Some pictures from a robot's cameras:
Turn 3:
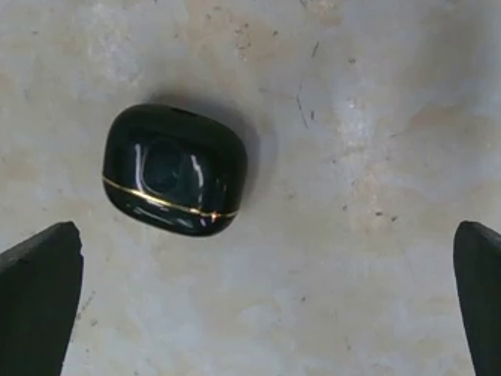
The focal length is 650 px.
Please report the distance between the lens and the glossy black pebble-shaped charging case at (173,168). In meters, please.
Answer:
Approximately 0.229 meters.
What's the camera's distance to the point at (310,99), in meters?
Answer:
Approximately 0.229 meters.
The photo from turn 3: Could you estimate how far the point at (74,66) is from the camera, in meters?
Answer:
Approximately 0.253 meters.
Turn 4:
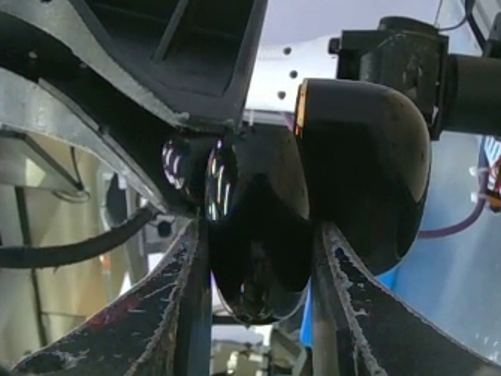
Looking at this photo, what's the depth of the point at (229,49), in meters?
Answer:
Approximately 0.188 meters.
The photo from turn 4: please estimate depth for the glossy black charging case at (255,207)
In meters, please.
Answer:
Approximately 0.125 meters.
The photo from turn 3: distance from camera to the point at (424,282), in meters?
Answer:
Approximately 0.240 meters.
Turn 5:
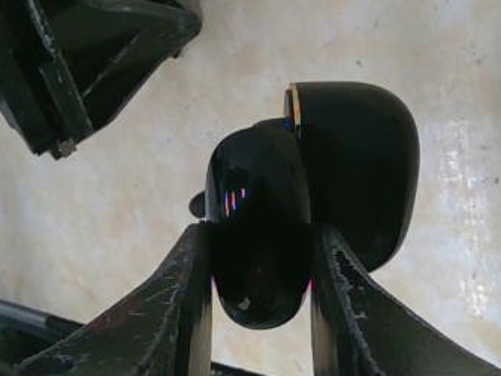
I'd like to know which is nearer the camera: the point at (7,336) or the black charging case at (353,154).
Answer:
The black charging case at (353,154).
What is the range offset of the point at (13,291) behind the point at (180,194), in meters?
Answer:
Approximately 0.235 meters.
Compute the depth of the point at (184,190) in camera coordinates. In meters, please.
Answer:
Approximately 0.370 meters.
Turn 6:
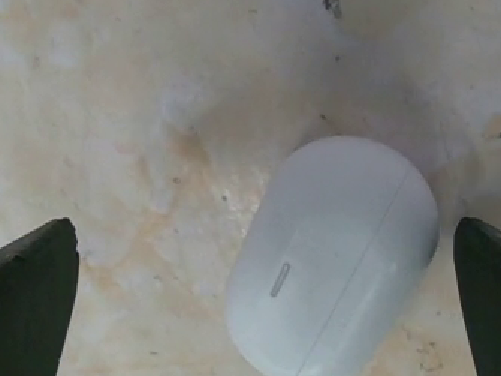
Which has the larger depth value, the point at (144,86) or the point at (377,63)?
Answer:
The point at (144,86).
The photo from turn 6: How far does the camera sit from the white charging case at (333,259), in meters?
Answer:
Approximately 0.139 meters.
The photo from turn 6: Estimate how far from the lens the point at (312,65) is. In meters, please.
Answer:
Approximately 0.147 meters.
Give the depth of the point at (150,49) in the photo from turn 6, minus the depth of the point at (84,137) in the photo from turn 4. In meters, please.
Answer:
-0.027 meters.
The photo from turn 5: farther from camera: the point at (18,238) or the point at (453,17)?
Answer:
The point at (18,238).
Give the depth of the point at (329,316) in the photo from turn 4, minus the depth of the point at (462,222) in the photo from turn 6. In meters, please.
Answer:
-0.035 meters.
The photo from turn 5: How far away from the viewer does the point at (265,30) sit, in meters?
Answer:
Approximately 0.291 meters.
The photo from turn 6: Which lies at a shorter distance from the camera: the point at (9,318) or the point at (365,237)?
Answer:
The point at (9,318).
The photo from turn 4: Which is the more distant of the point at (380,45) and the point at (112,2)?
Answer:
The point at (380,45).
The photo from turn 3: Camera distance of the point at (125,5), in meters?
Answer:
Approximately 0.238 meters.
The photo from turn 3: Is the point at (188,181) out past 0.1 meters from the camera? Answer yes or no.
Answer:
Yes.
